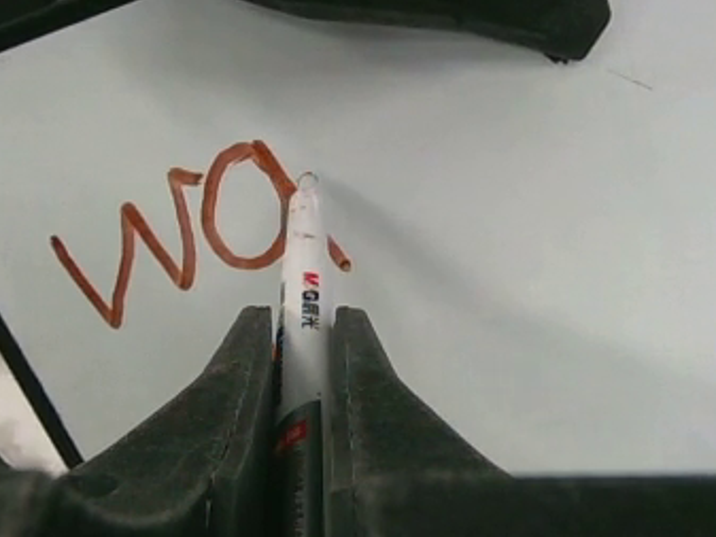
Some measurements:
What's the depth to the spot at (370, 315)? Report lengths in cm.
20.1 cm
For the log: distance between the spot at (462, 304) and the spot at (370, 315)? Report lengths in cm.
2.2 cm
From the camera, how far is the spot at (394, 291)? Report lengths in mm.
200 mm
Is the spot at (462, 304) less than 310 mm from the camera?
Yes
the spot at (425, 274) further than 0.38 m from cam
No
